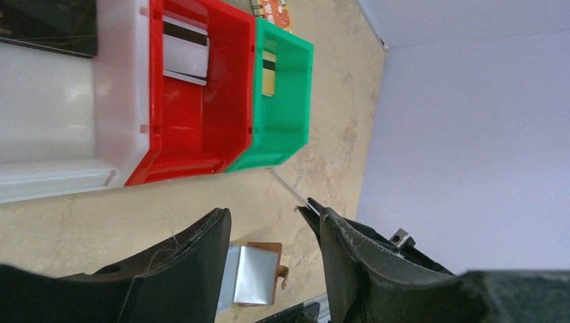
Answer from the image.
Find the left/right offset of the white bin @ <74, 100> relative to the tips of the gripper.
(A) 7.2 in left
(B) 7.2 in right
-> (A)
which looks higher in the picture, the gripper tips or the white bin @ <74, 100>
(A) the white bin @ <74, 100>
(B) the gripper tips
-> (A)
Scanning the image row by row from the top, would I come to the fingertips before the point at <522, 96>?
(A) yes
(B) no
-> (B)
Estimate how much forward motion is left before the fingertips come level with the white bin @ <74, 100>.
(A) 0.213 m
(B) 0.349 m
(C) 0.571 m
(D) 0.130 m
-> (D)
